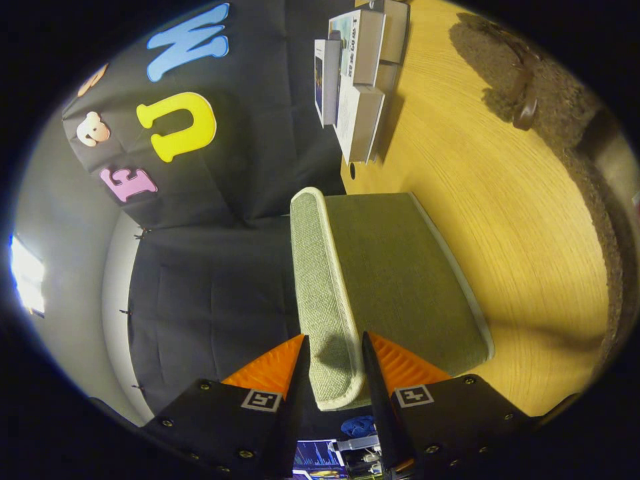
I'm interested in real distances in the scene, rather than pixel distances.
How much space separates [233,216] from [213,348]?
2.483ft

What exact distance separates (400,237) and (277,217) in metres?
0.934

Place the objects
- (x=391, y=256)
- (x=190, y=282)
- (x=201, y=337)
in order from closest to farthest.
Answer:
(x=391, y=256)
(x=201, y=337)
(x=190, y=282)

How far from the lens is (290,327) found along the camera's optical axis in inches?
31.84

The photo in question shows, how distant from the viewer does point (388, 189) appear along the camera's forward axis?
374 mm

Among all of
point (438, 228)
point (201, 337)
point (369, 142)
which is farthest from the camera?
point (201, 337)

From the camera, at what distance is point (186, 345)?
2.417 ft

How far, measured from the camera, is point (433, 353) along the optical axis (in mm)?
140

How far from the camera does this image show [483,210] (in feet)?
0.516

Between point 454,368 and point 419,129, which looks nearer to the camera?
point 454,368

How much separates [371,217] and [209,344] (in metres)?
0.916

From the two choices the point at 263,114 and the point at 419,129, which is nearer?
the point at 419,129

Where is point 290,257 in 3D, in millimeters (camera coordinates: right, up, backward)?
(-135, -91, -979)

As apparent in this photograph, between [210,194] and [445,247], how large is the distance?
3.313ft

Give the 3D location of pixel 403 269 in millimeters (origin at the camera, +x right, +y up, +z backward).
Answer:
(79, -32, -195)

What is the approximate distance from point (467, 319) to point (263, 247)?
0.941 metres

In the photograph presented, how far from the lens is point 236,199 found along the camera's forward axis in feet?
3.222

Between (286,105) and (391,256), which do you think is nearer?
(391,256)

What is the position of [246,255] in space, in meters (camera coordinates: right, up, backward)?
(-0.346, -0.081, -0.983)

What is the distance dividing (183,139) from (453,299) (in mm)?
935

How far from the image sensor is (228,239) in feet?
3.374

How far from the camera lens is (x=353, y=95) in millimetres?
242

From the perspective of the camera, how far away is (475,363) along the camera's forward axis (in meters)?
0.129
